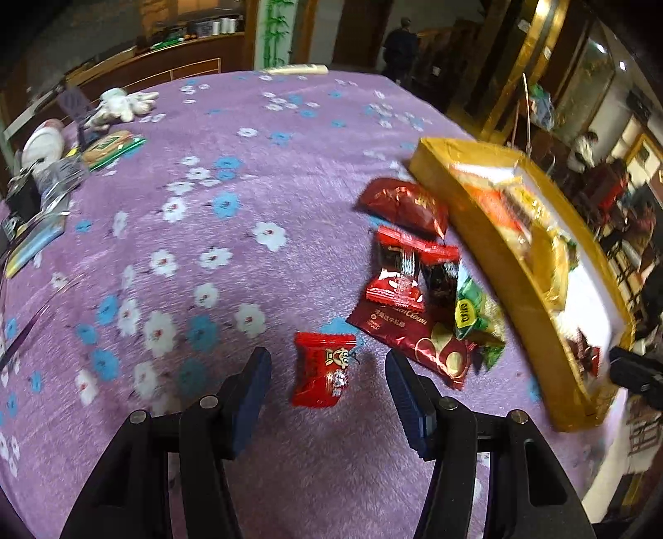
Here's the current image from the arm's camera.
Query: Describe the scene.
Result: A black two-fingered gripper reaches over a table with a purple flowered cloth. Several wrapped snacks lie on the cloth beside a gold-edged box holding more packets. Other items sit on the far left of the table, and a room with people is visible in the background.
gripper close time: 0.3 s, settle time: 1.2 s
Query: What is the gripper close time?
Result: The gripper close time is 0.3 s.
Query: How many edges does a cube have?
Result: A cube has 12 edges.
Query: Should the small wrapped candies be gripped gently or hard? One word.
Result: Gently
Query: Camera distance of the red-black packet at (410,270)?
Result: 15.7cm
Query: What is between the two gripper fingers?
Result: A small red wrapped candy
